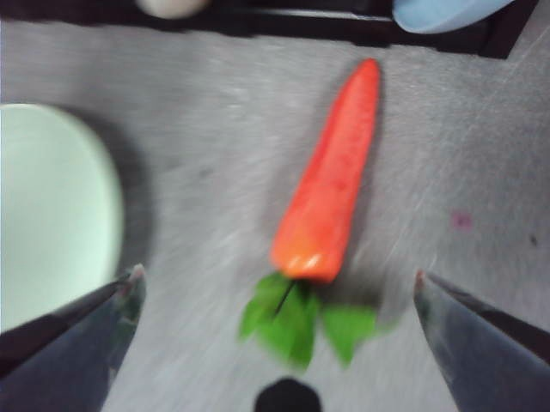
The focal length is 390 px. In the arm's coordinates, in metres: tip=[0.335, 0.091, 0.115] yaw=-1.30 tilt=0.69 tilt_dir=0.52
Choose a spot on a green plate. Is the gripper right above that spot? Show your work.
Green plate: pixel (62, 195)
Going straight down, the gripper lands at: (306, 292)
Error right in the image ≈ -0.170 m
Error up in the image ≈ 0.067 m
Image right, in the arm's axes = (cos(yaw), sin(yaw)) = (cos(-1.30), sin(-1.30)) = (0.267, -0.964)
Image up, in the arm's axes = (-sin(yaw), cos(yaw)) = (0.964, 0.267)
Move = error right × image right + error up × image up = -0.170 × (0.267, -0.964) + 0.067 × (0.964, 0.267) = (0.019, 0.182) m
Target = tip + move = (0.335, 0.091) + (0.019, 0.182) = (0.354, 0.273) m
Length of the move = √(0.019² + 0.182²) = 0.183 m
Lined up (within 0.02 m)? 0.183 ≥ 0.02, so no
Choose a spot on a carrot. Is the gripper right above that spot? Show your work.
Carrot: pixel (308, 249)
Going straight down, the gripper lands at: (306, 292)
Error right in the image ≈ 0.003 m
Error up in the image ≈ 0.021 m
Image right, in the arm's axes = (cos(yaw), sin(yaw)) = (cos(-1.30), sin(-1.30)) = (0.267, -0.964)
Image up, in the arm's axes = (-sin(yaw), cos(yaw)) = (0.964, 0.267)
Move = error right × image right + error up × image up = 0.003 × (0.267, -0.964) + 0.021 × (0.964, 0.267) = (0.021, 0.003) m
Target = tip + move = (0.335, 0.091) + (0.021, 0.003) = (0.356, 0.094) m
Length of the move = √(0.021² + 0.003²) = 0.021 m
Lined up (within 0.02 m)? 0.021 ≥ 0.02, so no
